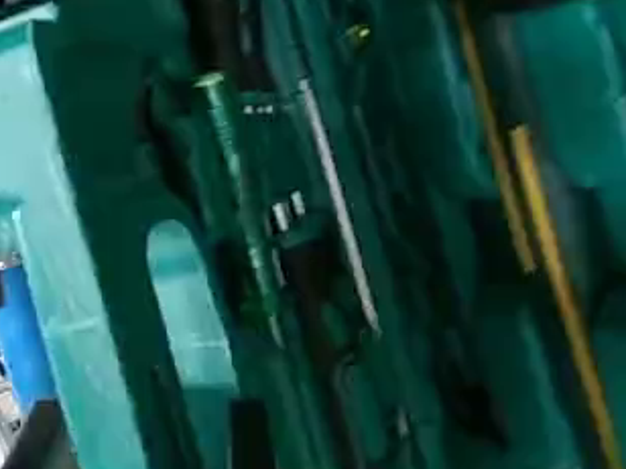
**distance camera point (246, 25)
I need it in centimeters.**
21.5 centimeters.

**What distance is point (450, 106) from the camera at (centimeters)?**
29.8 centimeters.

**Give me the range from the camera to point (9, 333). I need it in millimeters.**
982 millimeters.

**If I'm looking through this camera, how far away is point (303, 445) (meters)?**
0.180 meters.

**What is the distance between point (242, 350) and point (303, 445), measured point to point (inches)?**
1.2 inches.

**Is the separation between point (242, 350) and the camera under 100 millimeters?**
No.

